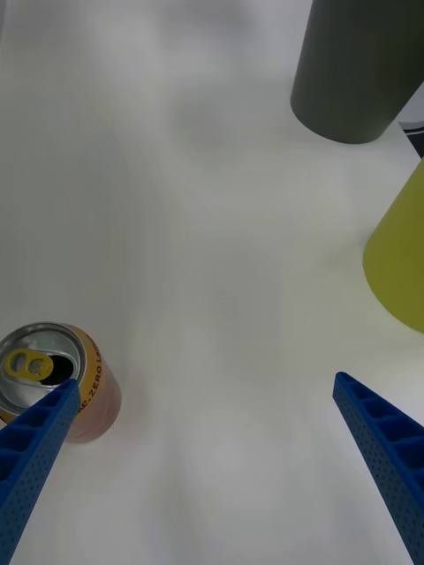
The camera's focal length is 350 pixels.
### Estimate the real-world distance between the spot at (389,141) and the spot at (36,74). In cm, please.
55.8 cm

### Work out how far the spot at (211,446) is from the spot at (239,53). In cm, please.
65.3 cm

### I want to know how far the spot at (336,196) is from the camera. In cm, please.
47.0 cm

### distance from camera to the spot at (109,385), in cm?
24.3 cm

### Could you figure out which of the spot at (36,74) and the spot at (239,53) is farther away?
the spot at (239,53)

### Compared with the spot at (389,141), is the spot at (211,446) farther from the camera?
no

